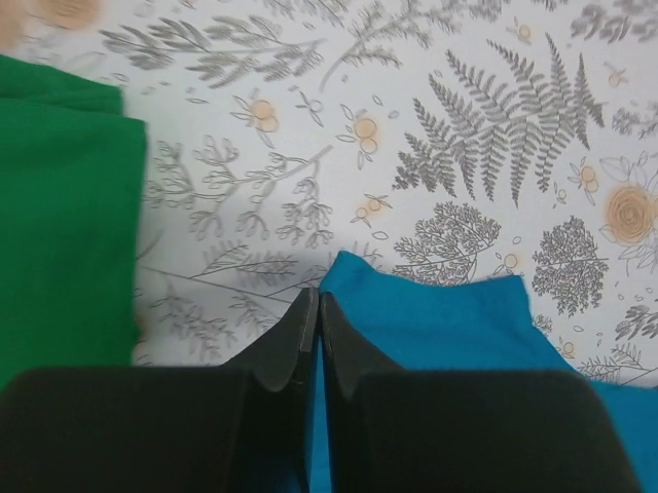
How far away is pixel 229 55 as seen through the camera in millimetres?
210

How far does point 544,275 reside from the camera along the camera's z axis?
25.5cm

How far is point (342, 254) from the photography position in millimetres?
222

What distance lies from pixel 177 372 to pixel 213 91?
202 millimetres

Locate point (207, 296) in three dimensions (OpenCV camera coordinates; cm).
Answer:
(-5.9, 2.4, 20.9)

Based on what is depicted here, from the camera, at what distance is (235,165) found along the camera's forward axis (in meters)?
0.21

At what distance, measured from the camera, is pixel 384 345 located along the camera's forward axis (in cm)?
23.1

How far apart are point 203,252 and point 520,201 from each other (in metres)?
0.19

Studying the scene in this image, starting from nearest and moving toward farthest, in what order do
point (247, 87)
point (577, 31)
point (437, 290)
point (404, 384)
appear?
point (404, 384) → point (247, 87) → point (437, 290) → point (577, 31)

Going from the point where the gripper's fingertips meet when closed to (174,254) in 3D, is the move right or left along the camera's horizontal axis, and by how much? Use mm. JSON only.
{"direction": "left", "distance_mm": 73}

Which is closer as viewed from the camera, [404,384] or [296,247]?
[404,384]

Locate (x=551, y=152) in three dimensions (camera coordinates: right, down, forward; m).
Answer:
(0.147, -0.062, 0.255)

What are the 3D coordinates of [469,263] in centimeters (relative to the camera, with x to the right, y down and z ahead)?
(8.9, 0.8, 24.3)

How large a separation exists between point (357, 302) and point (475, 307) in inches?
3.07

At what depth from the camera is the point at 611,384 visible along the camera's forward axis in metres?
0.27

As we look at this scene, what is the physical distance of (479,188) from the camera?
9.58 inches

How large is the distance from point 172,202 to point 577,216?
0.25 meters

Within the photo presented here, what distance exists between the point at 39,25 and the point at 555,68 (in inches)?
11.47

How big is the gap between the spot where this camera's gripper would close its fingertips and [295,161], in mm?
96

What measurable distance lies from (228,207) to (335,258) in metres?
0.06

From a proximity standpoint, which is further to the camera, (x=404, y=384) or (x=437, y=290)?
(x=437, y=290)

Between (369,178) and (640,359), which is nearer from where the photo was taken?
(369,178)

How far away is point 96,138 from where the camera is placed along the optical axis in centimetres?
17.6

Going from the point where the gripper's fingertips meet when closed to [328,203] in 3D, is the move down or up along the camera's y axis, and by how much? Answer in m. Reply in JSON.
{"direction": "up", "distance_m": 0.044}

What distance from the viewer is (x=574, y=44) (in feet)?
0.84

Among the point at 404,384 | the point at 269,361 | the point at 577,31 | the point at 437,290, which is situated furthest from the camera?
the point at 577,31

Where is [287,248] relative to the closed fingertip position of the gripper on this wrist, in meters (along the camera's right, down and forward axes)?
(-0.017, -0.019, 0.068)
